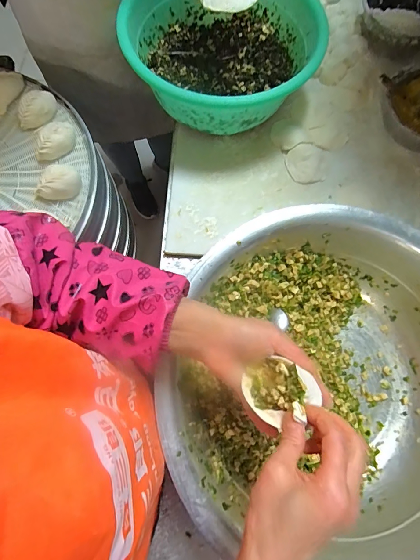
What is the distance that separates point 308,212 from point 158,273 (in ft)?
0.871

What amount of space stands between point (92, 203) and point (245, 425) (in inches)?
17.95

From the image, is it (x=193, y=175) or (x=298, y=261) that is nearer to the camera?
(x=298, y=261)

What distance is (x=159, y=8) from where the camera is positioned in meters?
0.600

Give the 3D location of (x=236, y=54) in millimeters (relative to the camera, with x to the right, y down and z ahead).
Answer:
(58, -499, 665)

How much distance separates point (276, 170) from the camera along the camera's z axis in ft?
2.078

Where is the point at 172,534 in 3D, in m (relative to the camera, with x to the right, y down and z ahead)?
(-0.055, 0.371, 0.519)

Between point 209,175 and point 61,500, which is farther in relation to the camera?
point 209,175

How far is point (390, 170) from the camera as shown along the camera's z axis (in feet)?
2.041

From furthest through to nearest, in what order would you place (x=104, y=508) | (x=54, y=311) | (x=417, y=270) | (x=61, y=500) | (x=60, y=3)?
(x=60, y=3) → (x=417, y=270) → (x=54, y=311) → (x=104, y=508) → (x=61, y=500)

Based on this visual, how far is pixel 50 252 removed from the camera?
31.0 centimetres

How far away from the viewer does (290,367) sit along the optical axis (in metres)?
0.320

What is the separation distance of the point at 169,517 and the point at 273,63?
843mm

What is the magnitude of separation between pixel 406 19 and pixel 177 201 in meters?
0.681

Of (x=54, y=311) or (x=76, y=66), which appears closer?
(x=54, y=311)

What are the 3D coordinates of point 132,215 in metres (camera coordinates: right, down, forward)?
(-0.345, -0.296, 1.422)

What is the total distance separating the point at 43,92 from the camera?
614mm

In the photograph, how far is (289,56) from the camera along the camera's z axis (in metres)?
0.630

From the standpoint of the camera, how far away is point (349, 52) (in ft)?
2.181

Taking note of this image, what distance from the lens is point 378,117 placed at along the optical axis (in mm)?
644

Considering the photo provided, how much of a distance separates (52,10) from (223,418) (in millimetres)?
778

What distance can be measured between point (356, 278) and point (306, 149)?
0.273 metres

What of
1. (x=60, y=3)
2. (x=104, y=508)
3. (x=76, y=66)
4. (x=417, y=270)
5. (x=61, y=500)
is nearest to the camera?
(x=61, y=500)
